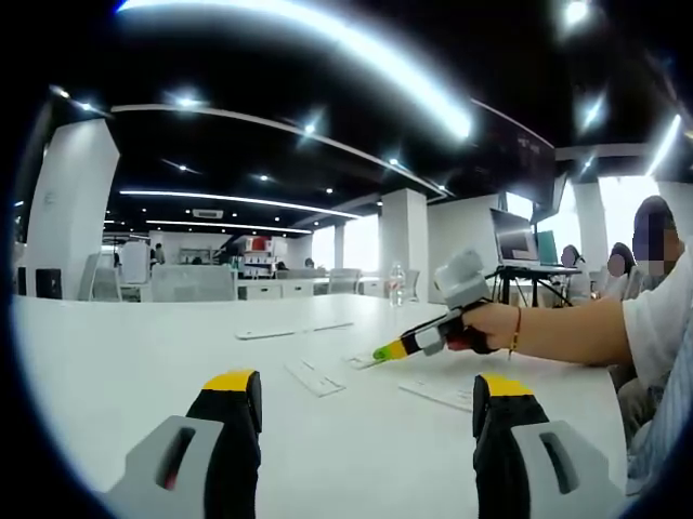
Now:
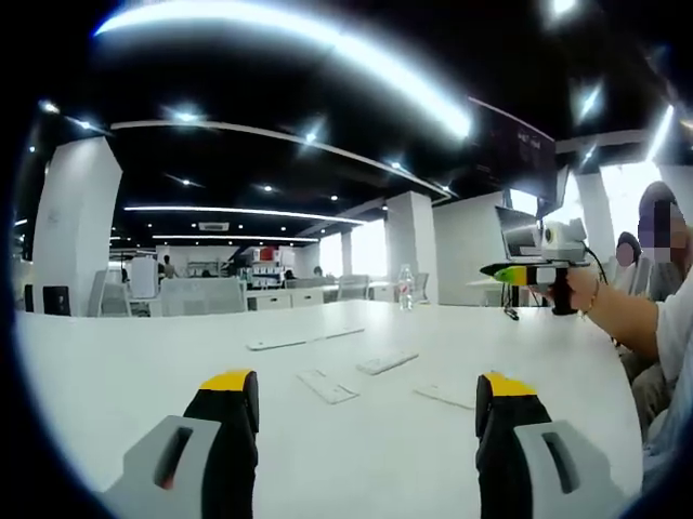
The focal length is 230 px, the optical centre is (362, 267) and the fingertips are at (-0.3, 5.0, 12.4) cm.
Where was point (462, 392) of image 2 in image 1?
[448, 390]
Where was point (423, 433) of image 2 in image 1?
[409, 428]
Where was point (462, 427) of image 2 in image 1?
[448, 425]
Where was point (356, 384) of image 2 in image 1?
[344, 378]
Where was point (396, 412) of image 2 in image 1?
[382, 407]
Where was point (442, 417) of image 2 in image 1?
[430, 415]
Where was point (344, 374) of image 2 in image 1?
[332, 367]
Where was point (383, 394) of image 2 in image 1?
[371, 388]
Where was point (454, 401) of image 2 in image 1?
[440, 399]
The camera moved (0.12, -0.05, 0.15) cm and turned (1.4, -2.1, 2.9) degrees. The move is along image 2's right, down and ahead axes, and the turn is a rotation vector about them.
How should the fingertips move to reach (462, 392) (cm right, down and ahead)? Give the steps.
In image 1: (448, 390)
Lens distortion: too large to triangulate
Depth by eye ≈ 22.0 cm
Right of the camera ≈ 11.8 cm
Down from the camera ≈ 14.7 cm
Offset = (right, down, depth) - fingertips = (11.8, 14.7, 22.0) - (-0.3, 5.0, 12.4) = (12.1, 9.7, 9.6) cm
Between the fingers? no
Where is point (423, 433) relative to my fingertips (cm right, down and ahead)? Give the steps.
In image 1: (409, 428)
Lens distortion: too large to triangulate
Depth by eye ≈ 15.8 cm
Right of the camera ≈ 5.5 cm
Down from the camera ≈ 14.7 cm
Offset = (right, down, depth) - fingertips = (5.5, 14.7, 15.8) - (-0.3, 5.0, 12.4) = (5.8, 9.7, 3.4) cm
Between the fingers? no
